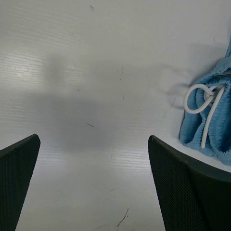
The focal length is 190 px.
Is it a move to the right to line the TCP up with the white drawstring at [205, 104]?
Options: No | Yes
Yes
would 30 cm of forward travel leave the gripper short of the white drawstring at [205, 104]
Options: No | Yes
No
